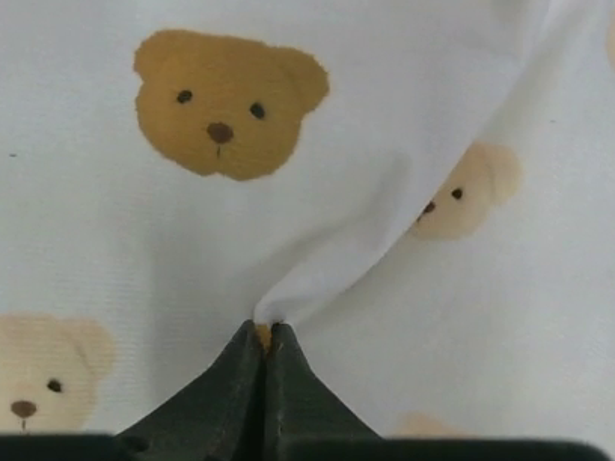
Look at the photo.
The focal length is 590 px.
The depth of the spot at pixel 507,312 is eighteen centimetres.
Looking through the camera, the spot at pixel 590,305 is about nineteen centimetres away.
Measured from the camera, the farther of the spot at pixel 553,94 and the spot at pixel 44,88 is the spot at pixel 553,94.
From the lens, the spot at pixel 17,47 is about fourteen centimetres away.
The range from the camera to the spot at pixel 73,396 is thirteen centimetres.
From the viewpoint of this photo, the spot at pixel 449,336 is seventeen centimetres away.
